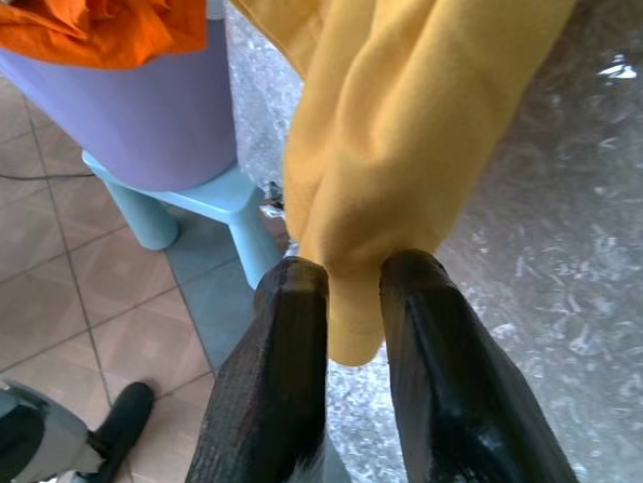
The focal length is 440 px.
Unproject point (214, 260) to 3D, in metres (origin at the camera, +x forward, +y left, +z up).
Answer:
(0.910, 0.220, -0.039)

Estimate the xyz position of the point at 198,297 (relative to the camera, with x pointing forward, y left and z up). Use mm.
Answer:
(885, 246, -112)

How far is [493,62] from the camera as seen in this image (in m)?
0.077

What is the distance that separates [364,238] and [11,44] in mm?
366

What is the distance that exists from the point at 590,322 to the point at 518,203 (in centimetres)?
3.4

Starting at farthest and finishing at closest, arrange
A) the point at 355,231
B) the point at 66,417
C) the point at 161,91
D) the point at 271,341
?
the point at 66,417, the point at 161,91, the point at 355,231, the point at 271,341

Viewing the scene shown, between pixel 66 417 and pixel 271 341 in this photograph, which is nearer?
pixel 271 341

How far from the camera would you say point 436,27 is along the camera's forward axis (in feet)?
0.254

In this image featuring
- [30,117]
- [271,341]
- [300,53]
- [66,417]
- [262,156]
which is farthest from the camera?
[30,117]

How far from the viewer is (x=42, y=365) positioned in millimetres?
866

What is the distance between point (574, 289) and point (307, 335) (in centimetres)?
7.3

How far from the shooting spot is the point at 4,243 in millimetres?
972

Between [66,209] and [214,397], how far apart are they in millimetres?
1081

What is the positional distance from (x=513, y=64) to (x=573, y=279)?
0.177ft

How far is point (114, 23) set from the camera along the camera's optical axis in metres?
0.338

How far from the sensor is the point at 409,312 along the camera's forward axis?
71mm

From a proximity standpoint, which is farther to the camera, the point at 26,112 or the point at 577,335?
the point at 26,112

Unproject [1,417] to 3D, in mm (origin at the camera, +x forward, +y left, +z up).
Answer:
(445, 319, -176)

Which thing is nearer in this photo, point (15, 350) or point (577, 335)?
point (577, 335)

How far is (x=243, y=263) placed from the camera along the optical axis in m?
0.817

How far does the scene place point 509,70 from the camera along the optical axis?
0.259ft

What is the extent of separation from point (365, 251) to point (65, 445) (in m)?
0.652

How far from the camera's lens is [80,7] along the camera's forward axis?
1.035 ft
